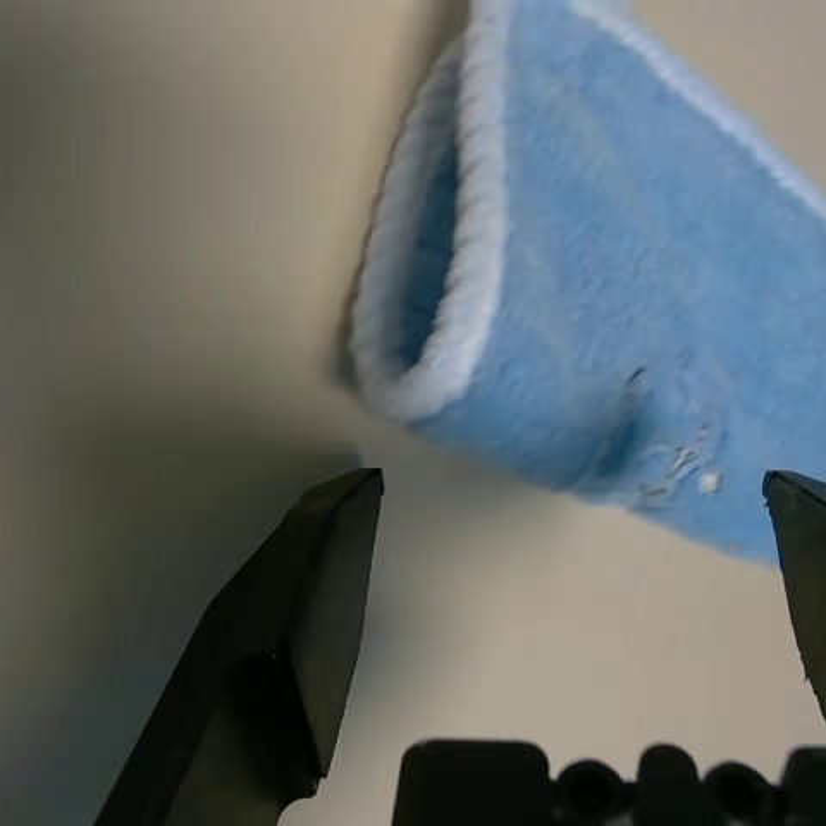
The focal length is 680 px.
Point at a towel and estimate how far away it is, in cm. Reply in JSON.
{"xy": [615, 302], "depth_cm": 14.9}
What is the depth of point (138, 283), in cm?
11.0
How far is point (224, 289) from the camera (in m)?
0.12
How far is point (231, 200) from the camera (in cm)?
11.9
